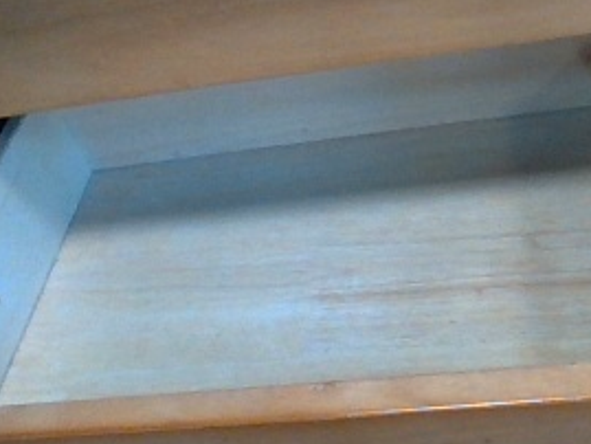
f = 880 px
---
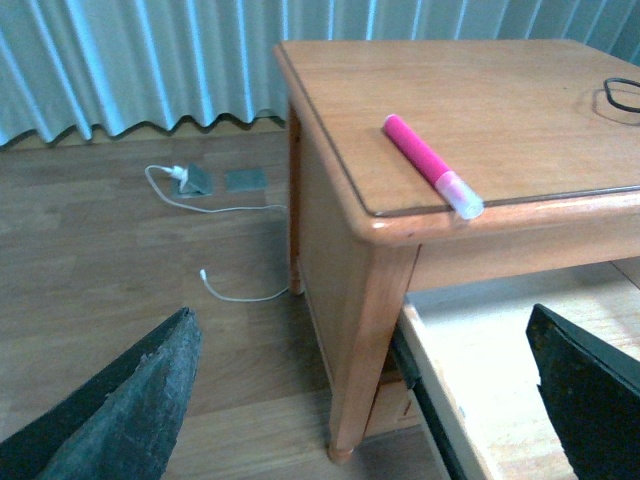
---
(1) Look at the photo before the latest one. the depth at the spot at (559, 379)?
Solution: 23.6 cm
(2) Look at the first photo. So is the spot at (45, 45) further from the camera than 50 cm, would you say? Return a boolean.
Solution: False
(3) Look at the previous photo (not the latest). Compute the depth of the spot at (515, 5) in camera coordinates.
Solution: 34.7 cm
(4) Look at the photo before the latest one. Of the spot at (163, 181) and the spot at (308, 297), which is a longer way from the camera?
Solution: The spot at (163, 181)
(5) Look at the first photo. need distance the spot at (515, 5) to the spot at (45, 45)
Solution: 19.7 cm
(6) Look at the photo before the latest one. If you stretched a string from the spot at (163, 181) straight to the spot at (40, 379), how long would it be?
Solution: 15.2 cm
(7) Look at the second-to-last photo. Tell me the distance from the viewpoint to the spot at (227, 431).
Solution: 25.7 cm
